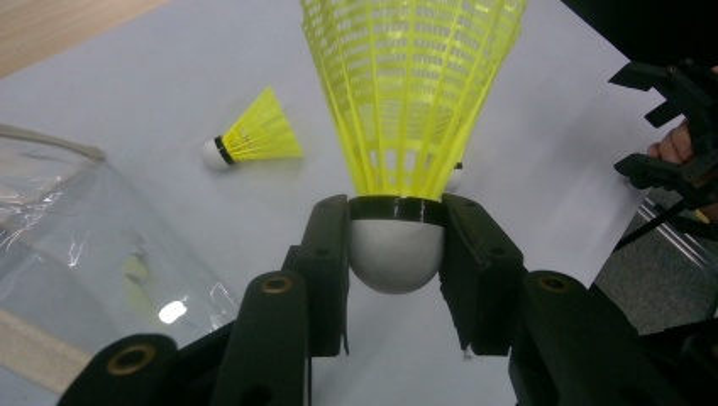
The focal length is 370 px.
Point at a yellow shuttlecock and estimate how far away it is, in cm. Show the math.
Position in the image: (259, 139)
Edges: (204, 161), (286, 120)
Apparent span = √((286 − 204)² + (161 − 120)²) = 92 px
Actual span ≈ 7.8 cm
Depth = focal length × actual span ÷ apparent span = 370 × 7.8 ÷ 92 = 31.4 cm
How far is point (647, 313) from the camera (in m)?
1.162
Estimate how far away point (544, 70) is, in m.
0.451
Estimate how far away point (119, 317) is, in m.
0.269
